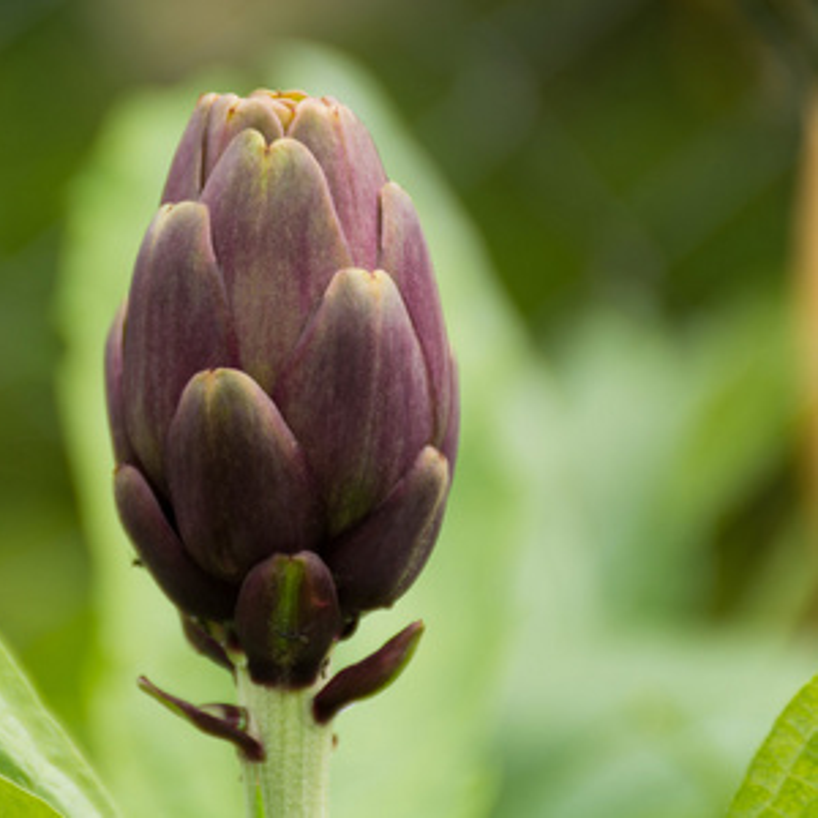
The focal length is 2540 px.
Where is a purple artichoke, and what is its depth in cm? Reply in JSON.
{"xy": [282, 385], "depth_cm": 40.4}
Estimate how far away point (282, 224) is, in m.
0.40
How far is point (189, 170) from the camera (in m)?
0.42
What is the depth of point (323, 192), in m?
0.41
